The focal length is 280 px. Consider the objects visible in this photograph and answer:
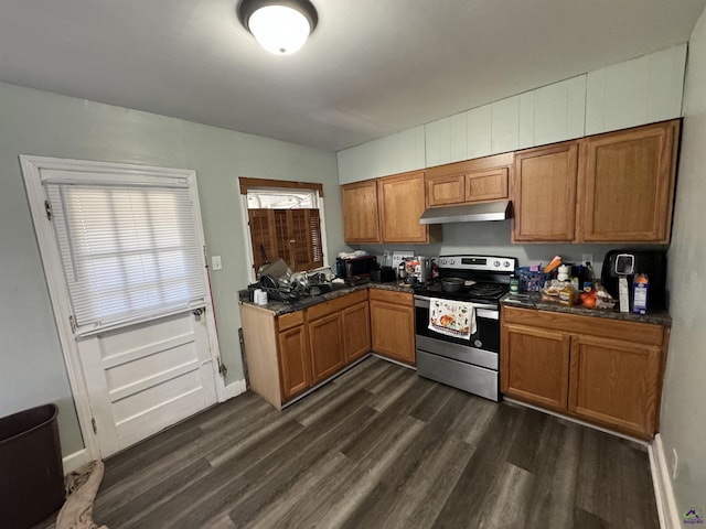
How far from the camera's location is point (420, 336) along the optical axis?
272 cm

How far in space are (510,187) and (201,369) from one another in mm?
3039

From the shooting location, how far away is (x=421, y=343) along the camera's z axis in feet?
8.91

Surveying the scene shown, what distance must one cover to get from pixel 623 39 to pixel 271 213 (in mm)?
2767

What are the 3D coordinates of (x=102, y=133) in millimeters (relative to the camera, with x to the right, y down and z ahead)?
(-1701, -886, 1921)

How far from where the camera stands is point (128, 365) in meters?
2.11

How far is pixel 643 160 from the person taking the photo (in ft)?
5.86

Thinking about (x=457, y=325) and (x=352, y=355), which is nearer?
(x=457, y=325)

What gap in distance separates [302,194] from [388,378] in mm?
2183

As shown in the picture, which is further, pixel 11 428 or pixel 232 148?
pixel 232 148

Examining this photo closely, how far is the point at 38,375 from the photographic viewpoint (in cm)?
175

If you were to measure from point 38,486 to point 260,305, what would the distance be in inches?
61.3

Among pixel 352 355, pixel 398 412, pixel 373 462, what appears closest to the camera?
pixel 373 462

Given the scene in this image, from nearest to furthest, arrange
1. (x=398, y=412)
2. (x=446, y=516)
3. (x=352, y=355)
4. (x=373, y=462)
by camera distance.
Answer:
(x=446, y=516) → (x=373, y=462) → (x=398, y=412) → (x=352, y=355)

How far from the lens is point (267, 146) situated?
2818 mm

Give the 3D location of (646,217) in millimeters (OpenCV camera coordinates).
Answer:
(1873, -299, 1806)

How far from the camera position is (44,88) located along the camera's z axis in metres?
1.69

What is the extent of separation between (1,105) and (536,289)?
12.5 feet

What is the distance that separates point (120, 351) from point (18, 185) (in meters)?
1.20

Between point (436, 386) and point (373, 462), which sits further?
point (436, 386)

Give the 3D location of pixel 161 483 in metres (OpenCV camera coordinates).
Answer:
(-1.21, 1.38, 1.79)

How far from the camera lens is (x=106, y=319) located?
6.47 feet

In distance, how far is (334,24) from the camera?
4.25ft
